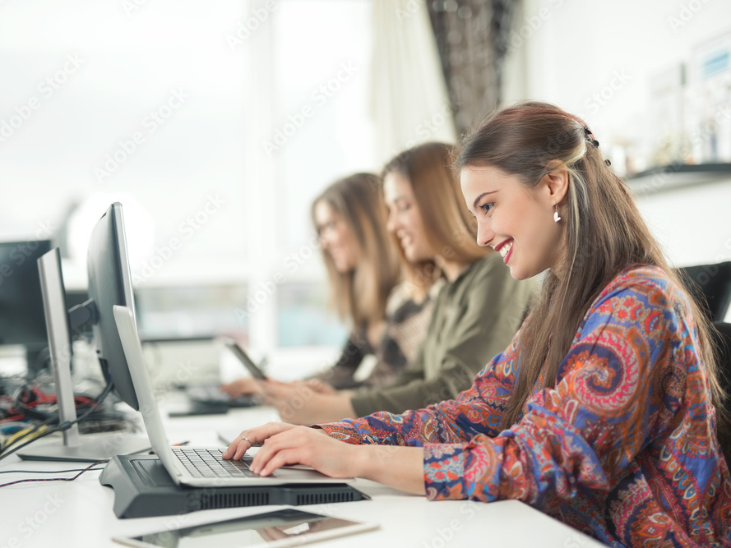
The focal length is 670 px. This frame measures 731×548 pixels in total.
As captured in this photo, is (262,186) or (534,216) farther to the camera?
(262,186)

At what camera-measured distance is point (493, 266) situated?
5.51 feet

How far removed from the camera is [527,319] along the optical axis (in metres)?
1.20

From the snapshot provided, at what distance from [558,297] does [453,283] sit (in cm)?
80

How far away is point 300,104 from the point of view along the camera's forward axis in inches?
134

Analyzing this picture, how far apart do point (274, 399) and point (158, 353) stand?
0.75m

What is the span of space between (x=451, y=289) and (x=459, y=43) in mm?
1944

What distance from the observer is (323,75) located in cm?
344

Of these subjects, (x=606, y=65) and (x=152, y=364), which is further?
(x=606, y=65)

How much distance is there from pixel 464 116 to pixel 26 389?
2463mm

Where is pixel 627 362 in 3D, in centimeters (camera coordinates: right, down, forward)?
(33, 11, 85)

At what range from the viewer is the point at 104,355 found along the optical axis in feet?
3.91

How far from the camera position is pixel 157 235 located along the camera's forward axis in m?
3.24

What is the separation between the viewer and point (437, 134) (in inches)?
132

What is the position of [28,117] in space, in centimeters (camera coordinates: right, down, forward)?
(-159, -74, 314)

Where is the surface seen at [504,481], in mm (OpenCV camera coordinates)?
(173, 258, 836)

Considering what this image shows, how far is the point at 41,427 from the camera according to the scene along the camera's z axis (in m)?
1.41

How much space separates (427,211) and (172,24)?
2.16 metres

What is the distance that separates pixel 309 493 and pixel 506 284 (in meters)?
0.94

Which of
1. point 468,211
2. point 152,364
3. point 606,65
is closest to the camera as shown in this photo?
point 468,211

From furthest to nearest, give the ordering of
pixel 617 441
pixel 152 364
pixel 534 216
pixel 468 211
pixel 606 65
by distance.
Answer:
pixel 606 65, pixel 152 364, pixel 468 211, pixel 534 216, pixel 617 441

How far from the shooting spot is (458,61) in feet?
11.0

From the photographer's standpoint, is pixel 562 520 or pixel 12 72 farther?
pixel 12 72
